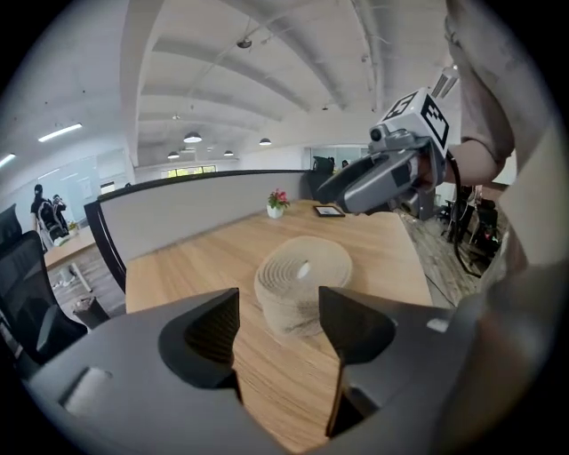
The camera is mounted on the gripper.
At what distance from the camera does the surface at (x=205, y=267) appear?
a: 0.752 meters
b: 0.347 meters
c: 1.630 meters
b
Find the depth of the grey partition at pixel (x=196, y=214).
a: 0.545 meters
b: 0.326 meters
a
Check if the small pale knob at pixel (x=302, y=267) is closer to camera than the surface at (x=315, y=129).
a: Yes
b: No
a
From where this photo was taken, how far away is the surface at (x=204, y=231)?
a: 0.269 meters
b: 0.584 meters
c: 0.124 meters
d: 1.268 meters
b
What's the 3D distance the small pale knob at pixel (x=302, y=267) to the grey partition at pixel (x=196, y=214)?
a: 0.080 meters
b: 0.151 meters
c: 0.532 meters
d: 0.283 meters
c
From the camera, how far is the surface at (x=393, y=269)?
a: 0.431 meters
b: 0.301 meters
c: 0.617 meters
b
